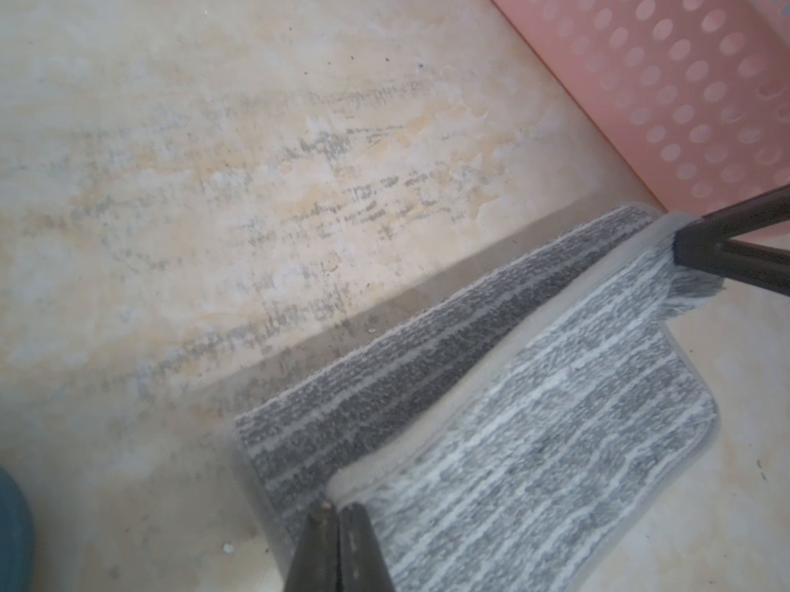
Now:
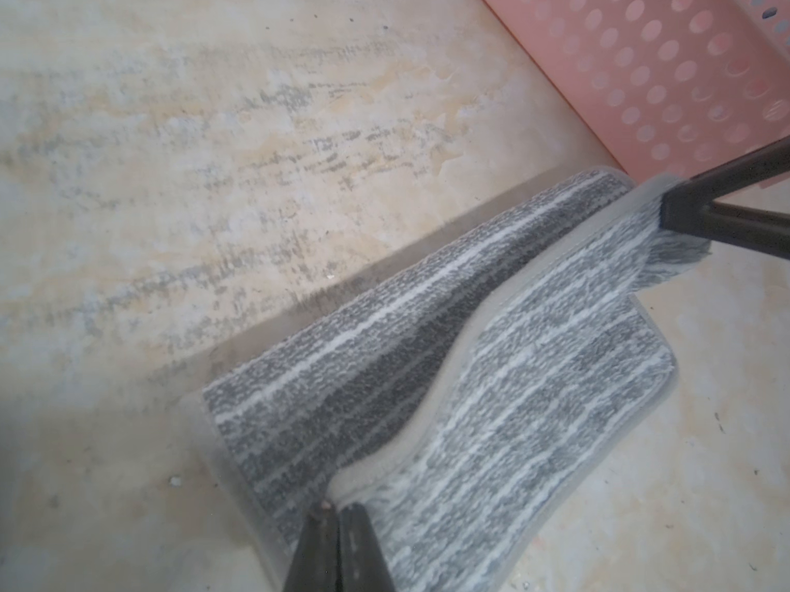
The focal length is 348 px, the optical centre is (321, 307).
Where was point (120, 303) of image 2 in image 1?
[171, 367]
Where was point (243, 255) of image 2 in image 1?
[287, 312]
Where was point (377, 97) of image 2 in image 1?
[413, 140]
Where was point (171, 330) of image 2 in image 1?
[220, 393]
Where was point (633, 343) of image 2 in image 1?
[674, 390]
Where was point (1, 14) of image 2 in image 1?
[51, 74]
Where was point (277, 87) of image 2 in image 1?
[316, 134]
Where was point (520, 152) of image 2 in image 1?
[556, 191]
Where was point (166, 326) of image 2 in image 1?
[215, 389]
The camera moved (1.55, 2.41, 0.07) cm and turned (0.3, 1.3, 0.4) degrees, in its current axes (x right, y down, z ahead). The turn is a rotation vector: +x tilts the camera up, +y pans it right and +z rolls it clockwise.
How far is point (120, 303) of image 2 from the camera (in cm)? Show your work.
Match in image 1: (171, 367)
Lens distortion: small
Corrected for the turn = (171, 367) rotated by (-0.3, -1.3, -0.4) degrees = (162, 371)
Disparity in y = 371 − 303 = 68 px
Pixels from centre = 371 − 307 = 64 px
Depth = (focal length × move down − pixels from centre × move ahead) ÷ disparity = (348 × 2.41 − 64 × 0.07) ÷ 68 = (838.68 − 4.48) ÷ 68 = 834.2 ÷ 68 = 12.3 cm
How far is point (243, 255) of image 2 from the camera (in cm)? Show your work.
Match in image 1: (287, 312)
Lens distortion: small
Corrected for the turn = (287, 312) rotated by (-0.3, -1.3, -0.4) degrees = (279, 314)
Disparity in y = 314 − 255 = 59 px
Pixels from centre = 314 − 307 = 7 px
Depth = (focal length × move down − pixels from centre × move ahead) ÷ disparity = (348 × 2.41 − 7 × 0.07) ÷ 59 = (838.68 − 0.49) ÷ 59 = 838.19 ÷ 59 = 14.2 cm
